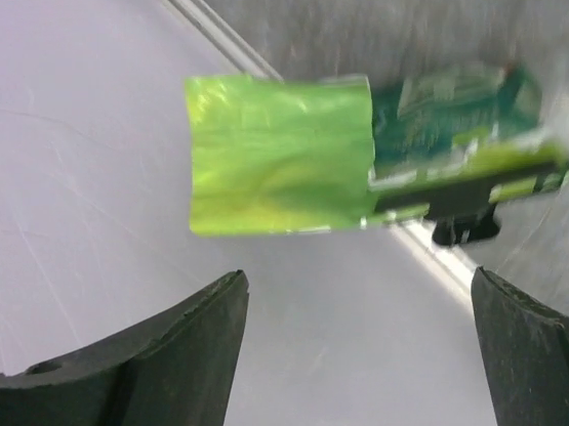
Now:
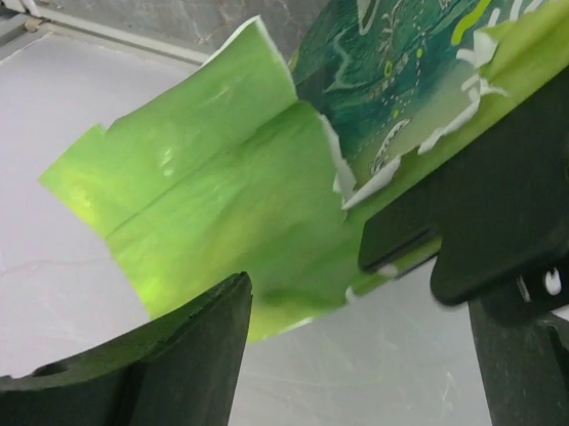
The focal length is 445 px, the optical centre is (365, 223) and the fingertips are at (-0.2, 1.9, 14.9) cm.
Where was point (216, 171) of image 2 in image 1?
[296, 135]
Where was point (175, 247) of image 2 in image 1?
[241, 162]
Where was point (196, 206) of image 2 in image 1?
[272, 146]
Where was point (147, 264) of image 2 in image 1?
[214, 162]
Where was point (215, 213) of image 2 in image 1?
[282, 156]
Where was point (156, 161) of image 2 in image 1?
[270, 112]
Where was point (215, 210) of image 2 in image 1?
[283, 154]
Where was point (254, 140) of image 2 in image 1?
[331, 131]
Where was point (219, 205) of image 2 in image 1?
[288, 153]
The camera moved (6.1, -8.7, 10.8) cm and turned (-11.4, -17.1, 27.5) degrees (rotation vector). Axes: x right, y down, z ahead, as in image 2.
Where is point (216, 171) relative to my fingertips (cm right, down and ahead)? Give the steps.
Match in image 1: (296, 135)
Lens distortion: small
With the camera's turn undone = (296, 135) rotated by (11.4, 17.1, -27.5) degrees = (369, 56)
Disparity in x = 369 - 216 = 153 px
Pixels from centre = 369 - 365 = 4 px
Depth = (focal length · move right - pixels from centre · move ahead) / disparity = (445 · 6.1 - 4 · 10.8) / 153 = (2714.5 - 43.2) / 153 = 2671.3 / 153 = 17.5 cm
Right of the camera = (x - centre x) · depth / focal length = (216 - 365) · 17.5 / 445 = -5.9 cm
Down from the camera = (y - centre y) · depth / focal length = (171 - 223) · 17.5 / 445 = -2.0 cm
Offset = (right, down, depth) - fingertips = (-5.9, -2.0, 17.5) - (-0.2, 1.9, 14.9) = (-5.7, -3.9, 2.6) cm
Is that point where the fingertips would close? no
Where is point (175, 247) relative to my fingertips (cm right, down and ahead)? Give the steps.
Match in image 1: (241, 162)
Lens distortion: small
With the camera's turn undone = (241, 162) rotated by (11.4, 17.1, -27.5) degrees = (336, 110)
Disparity in x = 336 - 175 = 161 px
Pixels from centre = 336 - 365 = -29 px
Depth = (focal length · move right - pixels from centre · move ahead) / disparity = (445 · 6.1 - (-29) · 10.8) / 161 = (2714.5 - (-313.2)) / 161 = 3027.7 / 161 = 18.8 cm
Right of the camera = (x - centre x) · depth / focal length = (175 - 365) · 18.8 / 445 = -8.0 cm
Down from the camera = (y - centre y) · depth / focal length = (247 - 223) · 18.8 / 445 = 1.0 cm
Offset = (right, down, depth) - fingertips = (-8.0, 1.0, 18.8) - (-0.2, 1.9, 14.9) = (-7.8, -0.9, 3.9) cm
Is that point where the fingertips would close? no
